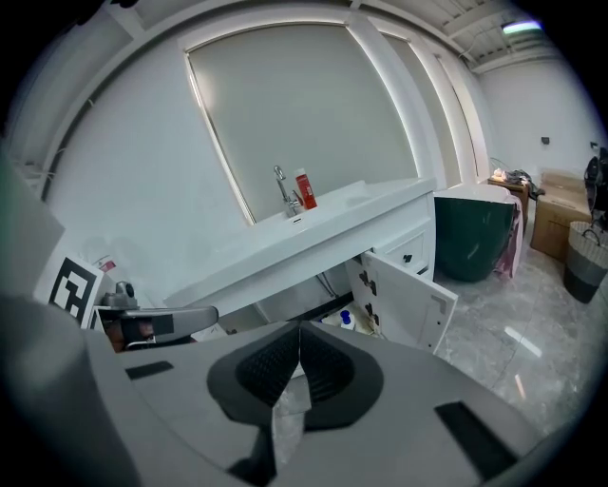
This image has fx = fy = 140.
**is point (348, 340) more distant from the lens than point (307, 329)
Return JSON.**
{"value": false}

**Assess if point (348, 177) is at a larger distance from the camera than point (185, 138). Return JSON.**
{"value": true}

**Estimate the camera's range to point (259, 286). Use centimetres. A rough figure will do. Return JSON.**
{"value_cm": 38}

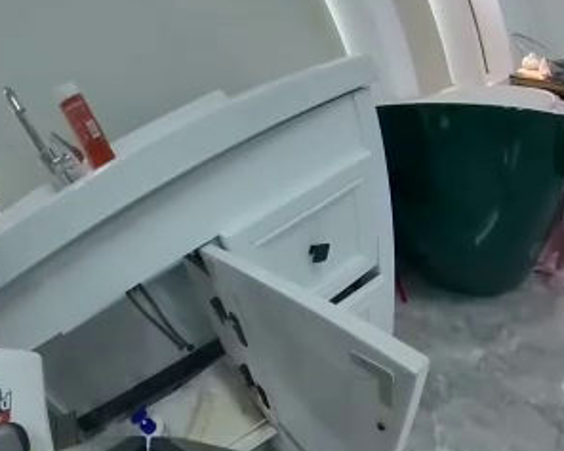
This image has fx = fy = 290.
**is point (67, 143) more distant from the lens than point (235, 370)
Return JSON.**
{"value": false}

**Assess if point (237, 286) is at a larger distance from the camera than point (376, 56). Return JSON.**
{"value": false}

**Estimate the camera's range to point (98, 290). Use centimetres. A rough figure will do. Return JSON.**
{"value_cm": 28}

